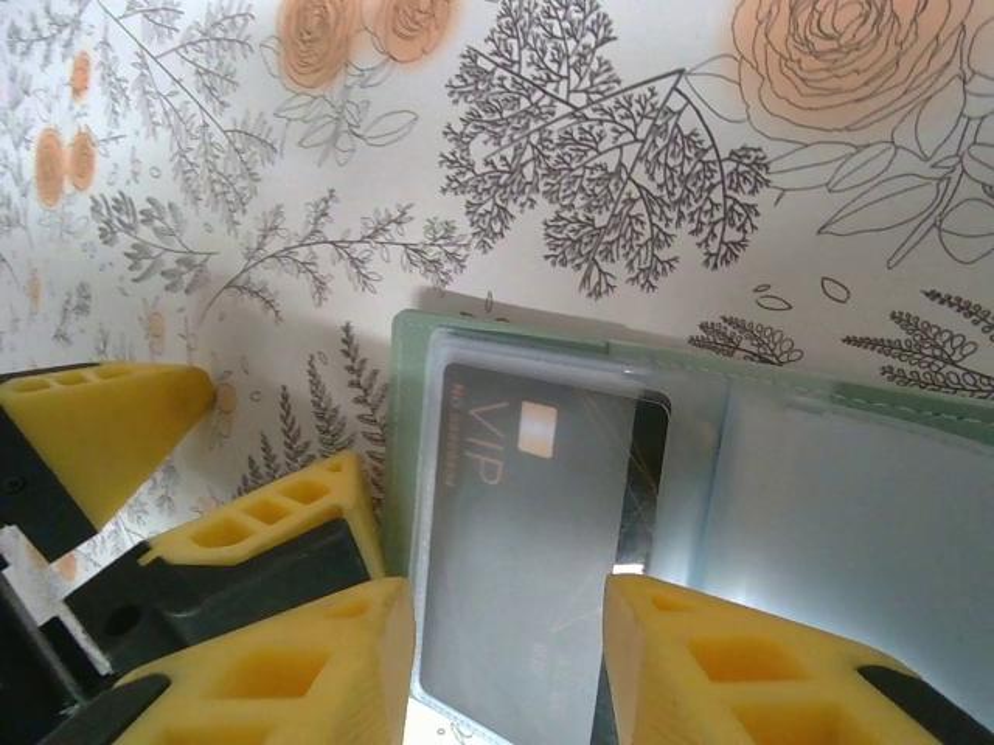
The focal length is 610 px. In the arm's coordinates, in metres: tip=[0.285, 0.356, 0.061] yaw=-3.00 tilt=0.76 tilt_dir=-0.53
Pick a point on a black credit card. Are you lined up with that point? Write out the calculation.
Black credit card: at (513, 544)
Going straight down, the gripper lands at: (613, 548)
Gap right in the image ≈ -0.025 m
Gap up in the image ≈ -0.003 m
Image right, in the arm's axes = (cos(yaw), sin(yaw)) = (cos(-3.00), sin(-3.00)) = (-0.990, -0.141)
Image up, in the arm's axes = (-sin(yaw), cos(yaw)) = (0.141, -0.990)
Move = gap right × image right + gap up × image up = -0.025 × (-0.990, -0.141) + (-0.003) × (0.141, -0.990) = (0.024, 0.006) m
New position = tip + move = (0.285, 0.356) + (0.024, 0.006) = (0.309, 0.362) m
Length of the move = √(0.024² + 0.006²) = 0.025 m
Lined up (within 0.02 m)? 0.025 ≥ 0.02, so no
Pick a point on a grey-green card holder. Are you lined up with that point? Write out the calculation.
Grey-green card holder: at (407, 407)
Going straight down, the gripper lands at: (613, 548)
Gap right in the image ≈ -0.065 m
Gap up in the image ≈ 0.027 m
Image right, in the arm's axes = (cos(yaw), sin(yaw)) = (cos(-3.00), sin(-3.00)) = (-0.990, -0.141)
Image up, in the arm's axes = (-sin(yaw), cos(yaw)) = (0.141, -0.990)
Move = gap right × image right + gap up × image up = -0.065 × (-0.990, -0.141) + 0.027 × (0.141, -0.990) = (0.068, -0.018) m
New position = tip + move = (0.285, 0.356) + (0.068, -0.018) = (0.353, 0.338) m
Length of the move = √(0.068² + (-0.018)²) = 0.070 m
Lined up (within 0.02 m)? 0.070 ≥ 0.02, so no
